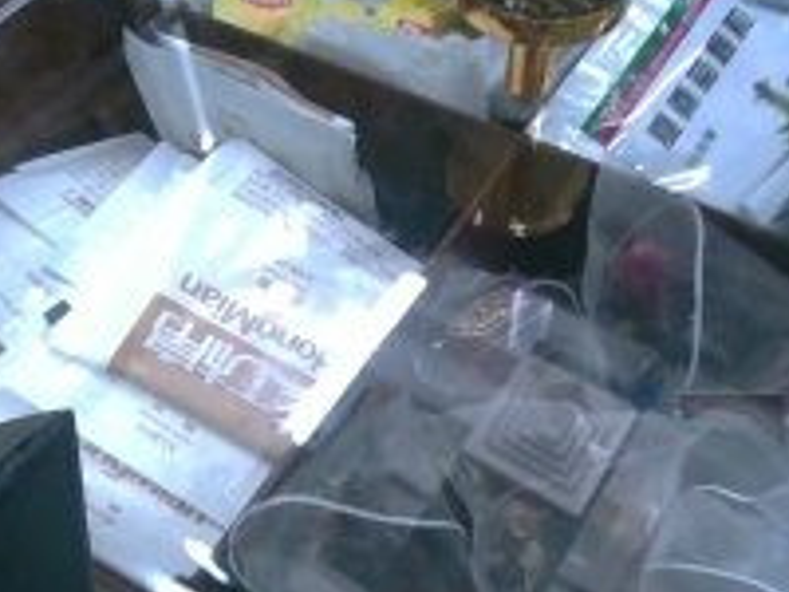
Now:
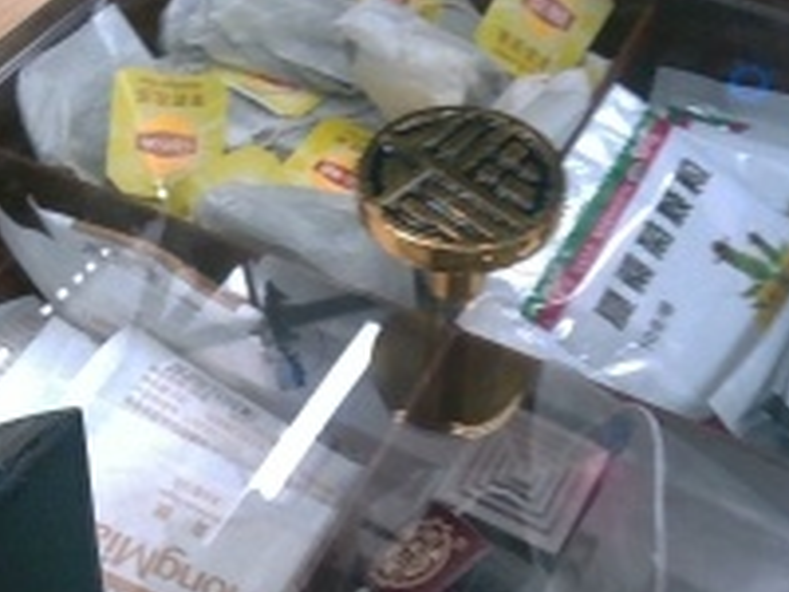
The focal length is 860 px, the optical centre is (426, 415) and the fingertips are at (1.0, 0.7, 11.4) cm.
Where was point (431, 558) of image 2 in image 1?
[499, 315]
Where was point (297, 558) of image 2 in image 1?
[376, 331]
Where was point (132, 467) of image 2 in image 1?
[238, 247]
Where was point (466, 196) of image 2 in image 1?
out of view
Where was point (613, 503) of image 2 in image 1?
[656, 281]
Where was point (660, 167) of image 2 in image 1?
[711, 14]
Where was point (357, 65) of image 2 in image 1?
out of view
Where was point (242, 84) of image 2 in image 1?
out of view
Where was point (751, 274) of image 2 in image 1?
[787, 112]
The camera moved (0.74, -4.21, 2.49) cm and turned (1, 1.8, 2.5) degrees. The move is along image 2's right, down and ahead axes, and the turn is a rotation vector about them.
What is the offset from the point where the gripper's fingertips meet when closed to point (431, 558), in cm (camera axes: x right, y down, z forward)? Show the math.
Match in image 1: (499, 315)
Lens distortion: small
Without the rotation = (499, 315) rotated by (-1, -1.8, -2.5) degrees = (468, 328)
Disparity in y = 328 − 558 = -230 px
Pixels from centre = 328 − 415 = -87 px
Depth = (focal length × move down − pixels from centre × move ahead) ÷ disparity = (860 × (-4.21) − (-87) × 2.49) ÷ (-230) = (-3620.6 − (-216.63)) ÷ (-230) = -3403.97 ÷ (-230) = 14.8 cm
Right of the camera = (x − centre x) × depth ÷ focal length = (431 − 426) × 14.8 ÷ 860 = 0.1 cm
Down from the camera = (y − centre y) × depth ÷ focal length = (558 − 415) × 14.8 ÷ 860 = 2.5 cm
Offset = (right, down, depth) − fingertips = (0.1, 2.5, 14.8) − (1.0, 0.7, 11.4) = (-0.9, 1.8, 3.4) cm
Would closing now pinch that exact spot? no
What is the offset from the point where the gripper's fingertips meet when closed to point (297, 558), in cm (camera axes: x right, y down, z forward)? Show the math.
Match in image 1: (376, 331)
Lens distortion: small
Without the rotation = (376, 331) rotated by (-1, -1.8, -2.5) degrees = (346, 349)
Disparity in y = 349 − 558 = -209 px
Pixels from centre = 349 − 415 = -66 px
Depth = (focal length × move down − pixels from centre × move ahead) ÷ disparity = (860 × (-4.21) − (-66) × 2.49) ÷ (-209) = (-3620.6 − (-164.34)) ÷ (-209) = -3456.26 ÷ (-209) = 16.5 cm
Right of the camera = (x − centre x) × depth ÷ focal length = (297 − 426) × 16.5 ÷ 860 = -2.5 cm
Down from the camera = (y − centre y) × depth ÷ focal length = (558 − 415) × 16.5 ÷ 860 = 2.7 cm
Offset = (right, down, depth) − fingertips = (-2.5, 2.7, 16.5) − (1.0, 0.7, 11.4) = (-3.5, 2.0, 5.1) cm
Would closing now pinch that exact spot? no
